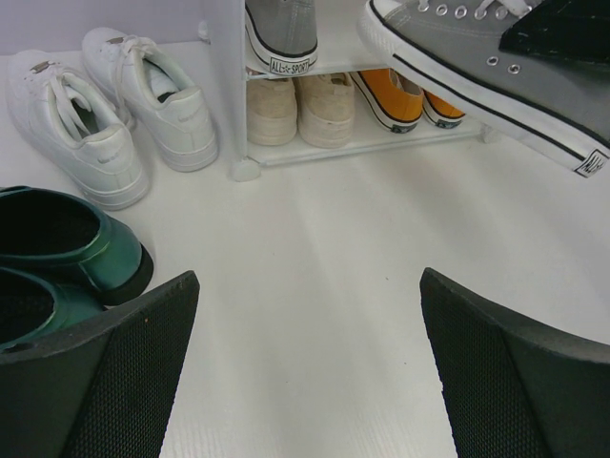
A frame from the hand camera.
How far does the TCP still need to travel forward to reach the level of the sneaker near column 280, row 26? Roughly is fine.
The sneaker near column 280, row 26 is 12 inches ahead.
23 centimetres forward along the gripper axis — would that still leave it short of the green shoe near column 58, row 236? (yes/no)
no
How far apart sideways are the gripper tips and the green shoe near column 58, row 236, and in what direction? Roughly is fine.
Roughly 10 inches to the left for the green shoe near column 58, row 236.
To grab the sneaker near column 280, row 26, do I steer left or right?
Easy: left.
